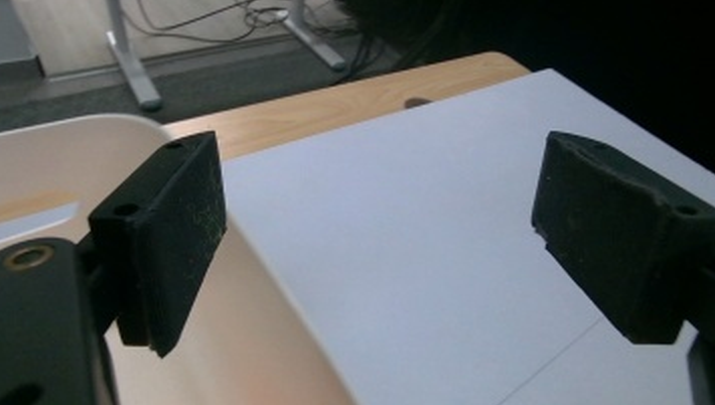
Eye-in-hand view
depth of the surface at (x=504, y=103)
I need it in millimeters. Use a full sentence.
Along the camera's viewing axis, the surface at (x=504, y=103) is 590 mm out.

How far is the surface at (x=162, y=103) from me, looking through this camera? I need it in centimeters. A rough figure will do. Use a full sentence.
The distance between the lens and the surface at (x=162, y=103) is 150 cm.

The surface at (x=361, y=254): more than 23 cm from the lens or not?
Yep.

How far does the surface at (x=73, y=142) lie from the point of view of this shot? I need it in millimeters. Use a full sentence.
The depth of the surface at (x=73, y=142) is 211 mm.

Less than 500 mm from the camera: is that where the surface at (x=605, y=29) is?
Nope.

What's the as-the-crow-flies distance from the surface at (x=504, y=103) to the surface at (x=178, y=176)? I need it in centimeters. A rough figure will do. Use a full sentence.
The estimated distance from the surface at (x=178, y=176) to the surface at (x=504, y=103) is 57 cm.

